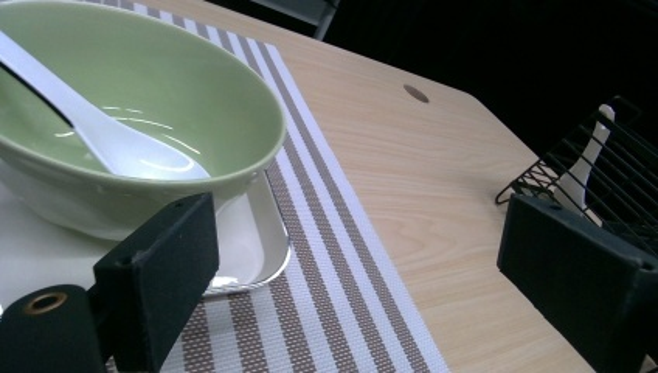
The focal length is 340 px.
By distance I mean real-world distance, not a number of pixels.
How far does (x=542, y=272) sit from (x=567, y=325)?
12 mm

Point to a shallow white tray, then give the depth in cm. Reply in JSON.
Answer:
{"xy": [256, 249], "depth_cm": 18.6}

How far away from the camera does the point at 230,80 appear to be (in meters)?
0.189

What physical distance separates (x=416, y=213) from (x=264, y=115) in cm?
17.1

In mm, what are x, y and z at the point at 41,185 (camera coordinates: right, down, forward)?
(-90, 0, 105)

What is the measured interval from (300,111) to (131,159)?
19.5 centimetres

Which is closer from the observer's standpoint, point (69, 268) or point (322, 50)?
point (69, 268)

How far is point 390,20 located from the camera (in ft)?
7.683

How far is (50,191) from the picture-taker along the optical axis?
107 millimetres

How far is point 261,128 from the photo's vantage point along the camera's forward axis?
0.578 feet

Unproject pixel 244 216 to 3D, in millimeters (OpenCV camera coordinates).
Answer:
(-49, 18, 199)

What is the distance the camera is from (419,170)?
13.93 inches

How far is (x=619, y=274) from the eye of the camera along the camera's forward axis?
0.063 meters

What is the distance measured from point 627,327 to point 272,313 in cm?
13.8

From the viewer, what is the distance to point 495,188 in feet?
1.358

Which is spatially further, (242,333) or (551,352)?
(551,352)

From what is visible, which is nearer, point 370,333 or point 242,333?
point 242,333

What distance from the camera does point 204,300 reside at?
156mm
